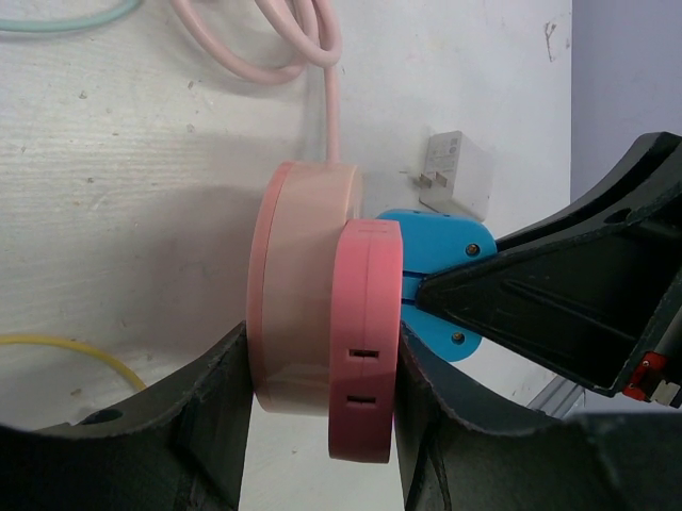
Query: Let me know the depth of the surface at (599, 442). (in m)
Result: Somewhere near 0.034 m.
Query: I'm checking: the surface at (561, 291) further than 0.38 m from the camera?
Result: No
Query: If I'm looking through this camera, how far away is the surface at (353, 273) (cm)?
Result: Close to 11.2 cm.
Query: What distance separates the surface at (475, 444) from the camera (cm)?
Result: The depth is 5.3 cm.
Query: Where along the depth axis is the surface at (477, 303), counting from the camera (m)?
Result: 0.170 m from the camera.
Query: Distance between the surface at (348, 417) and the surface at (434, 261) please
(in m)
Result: Roughly 0.083 m.
